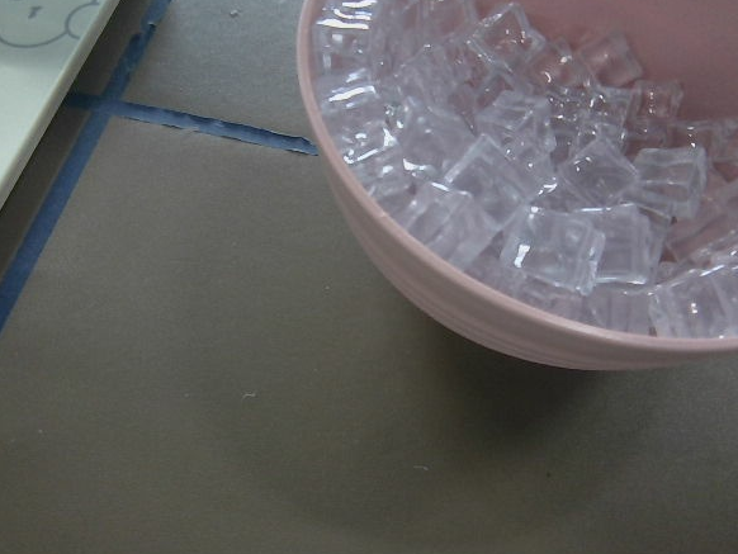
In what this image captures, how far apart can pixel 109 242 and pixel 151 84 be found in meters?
0.093

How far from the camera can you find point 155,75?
0.301 m

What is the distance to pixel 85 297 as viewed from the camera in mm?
243

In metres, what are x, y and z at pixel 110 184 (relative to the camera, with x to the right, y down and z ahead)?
(-0.118, -0.042, 0.269)

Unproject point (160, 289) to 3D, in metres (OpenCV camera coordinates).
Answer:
(-0.088, 0.005, 0.248)

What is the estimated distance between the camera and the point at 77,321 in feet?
0.780

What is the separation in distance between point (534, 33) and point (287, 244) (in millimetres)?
140

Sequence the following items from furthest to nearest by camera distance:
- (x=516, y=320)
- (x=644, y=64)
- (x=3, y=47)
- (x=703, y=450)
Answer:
(x=3, y=47)
(x=644, y=64)
(x=703, y=450)
(x=516, y=320)

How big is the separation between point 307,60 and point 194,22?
17.6 centimetres

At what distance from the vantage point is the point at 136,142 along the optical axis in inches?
11.05

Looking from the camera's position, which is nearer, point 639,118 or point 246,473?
point 246,473

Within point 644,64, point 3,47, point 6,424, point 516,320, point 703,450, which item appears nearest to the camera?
point 516,320

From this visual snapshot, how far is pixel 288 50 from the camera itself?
31.7 cm

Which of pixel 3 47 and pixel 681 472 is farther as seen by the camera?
pixel 3 47

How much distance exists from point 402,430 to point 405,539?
0.039 meters

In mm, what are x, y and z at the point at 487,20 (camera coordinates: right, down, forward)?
(49, -107, 247)

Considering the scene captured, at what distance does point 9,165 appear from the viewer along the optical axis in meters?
0.257

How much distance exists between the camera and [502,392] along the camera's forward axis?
242mm

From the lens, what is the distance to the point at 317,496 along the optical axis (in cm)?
21.7

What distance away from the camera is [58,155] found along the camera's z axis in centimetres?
27.3

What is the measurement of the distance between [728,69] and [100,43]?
0.301 meters

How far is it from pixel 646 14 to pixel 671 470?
0.636 ft

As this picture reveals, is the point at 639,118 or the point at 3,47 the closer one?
the point at 639,118
